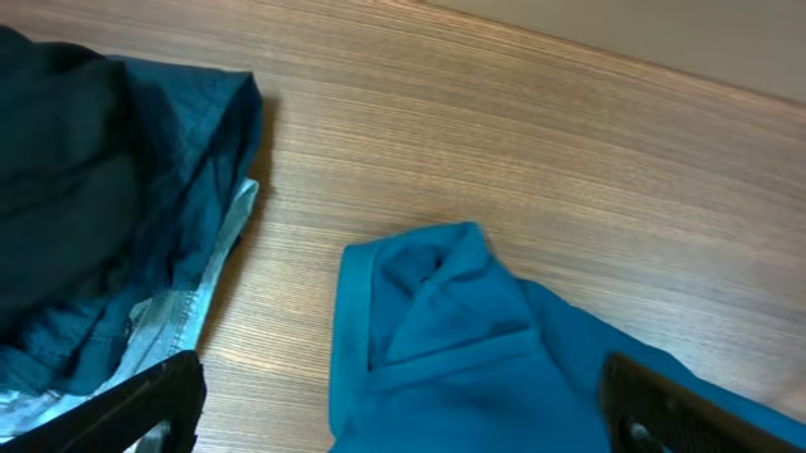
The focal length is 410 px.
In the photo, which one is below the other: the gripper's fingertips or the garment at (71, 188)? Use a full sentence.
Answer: In the photo, the gripper's fingertips are below the garment at (71, 188).
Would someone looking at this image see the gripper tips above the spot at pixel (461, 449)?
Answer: Yes.
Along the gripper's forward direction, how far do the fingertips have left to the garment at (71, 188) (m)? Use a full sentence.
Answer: Depth-wise, along the approach, the garment at (71, 188) lies in front of the fingers by 0.166 m.
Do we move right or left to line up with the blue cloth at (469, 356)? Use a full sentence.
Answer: Measured against the claw, the blue cloth at (469, 356) lies right.
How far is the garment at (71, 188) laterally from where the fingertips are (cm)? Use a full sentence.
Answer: The side offset from the fingertips to the garment at (71, 188) works out to 20.7 cm left.
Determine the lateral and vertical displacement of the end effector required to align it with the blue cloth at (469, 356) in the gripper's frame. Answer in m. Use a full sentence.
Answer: To line the gripper up with the blue cloth at (469, 356) in its own frame, it should move 0.059 m right and 0.190 m down.
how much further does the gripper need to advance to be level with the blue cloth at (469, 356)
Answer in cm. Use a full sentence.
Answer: For the fingertips to be even with the blue cloth at (469, 356), the arm must advance 20.4 cm.
